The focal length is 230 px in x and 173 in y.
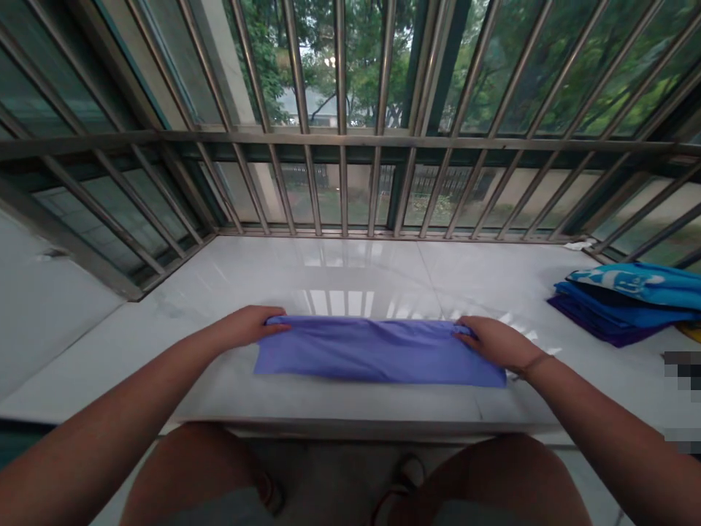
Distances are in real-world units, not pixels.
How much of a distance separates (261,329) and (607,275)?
76.1 cm

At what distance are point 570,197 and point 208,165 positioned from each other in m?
1.255

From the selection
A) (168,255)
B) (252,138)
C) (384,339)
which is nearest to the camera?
(384,339)

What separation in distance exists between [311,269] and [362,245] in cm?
31.1

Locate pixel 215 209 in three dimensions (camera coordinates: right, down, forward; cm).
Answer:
(-52.8, -28.1, 90.2)

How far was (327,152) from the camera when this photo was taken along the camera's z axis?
0.701 metres

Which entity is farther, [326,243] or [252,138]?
[326,243]

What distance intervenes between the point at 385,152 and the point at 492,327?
0.655 m

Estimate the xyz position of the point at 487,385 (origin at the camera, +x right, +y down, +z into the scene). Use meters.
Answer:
(0.250, 0.294, 0.415)

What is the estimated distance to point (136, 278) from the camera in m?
0.655

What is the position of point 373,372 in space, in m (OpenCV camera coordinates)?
(0.044, 0.269, 0.434)

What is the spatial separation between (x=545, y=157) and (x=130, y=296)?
4.140 feet

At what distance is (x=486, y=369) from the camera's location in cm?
42.6

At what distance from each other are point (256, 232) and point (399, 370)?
2.610 ft

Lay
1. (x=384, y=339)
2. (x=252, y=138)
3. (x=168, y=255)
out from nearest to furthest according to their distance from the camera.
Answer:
(x=384, y=339) < (x=252, y=138) < (x=168, y=255)

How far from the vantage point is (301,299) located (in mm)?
1358

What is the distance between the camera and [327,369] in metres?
0.439

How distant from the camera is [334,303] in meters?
1.375

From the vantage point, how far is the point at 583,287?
0.553 meters

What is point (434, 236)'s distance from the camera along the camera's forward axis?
34.71 inches

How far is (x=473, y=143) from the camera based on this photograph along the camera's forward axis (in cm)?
58.5

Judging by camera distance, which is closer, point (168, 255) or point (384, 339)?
point (384, 339)

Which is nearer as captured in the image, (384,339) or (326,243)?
(384,339)
